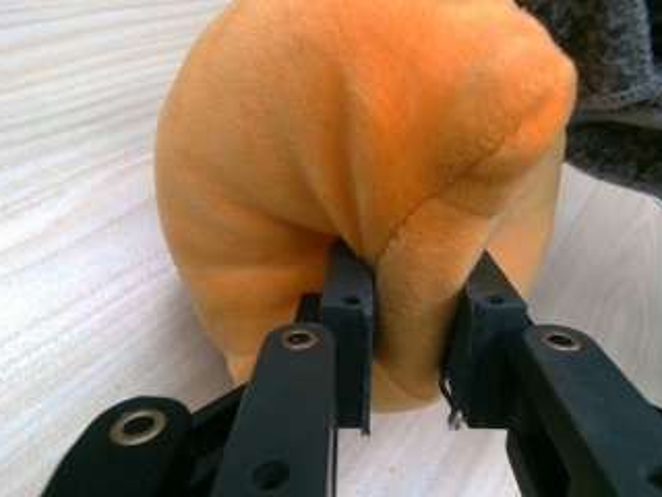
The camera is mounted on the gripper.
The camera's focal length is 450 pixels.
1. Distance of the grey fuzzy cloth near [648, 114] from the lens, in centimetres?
12.1cm
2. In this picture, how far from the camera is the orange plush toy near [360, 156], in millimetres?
75mm
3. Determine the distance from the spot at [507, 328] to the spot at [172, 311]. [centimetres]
11.6cm
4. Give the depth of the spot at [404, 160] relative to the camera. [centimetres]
7.3cm
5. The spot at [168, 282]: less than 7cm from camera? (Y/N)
N
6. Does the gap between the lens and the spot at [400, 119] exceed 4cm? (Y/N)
Y
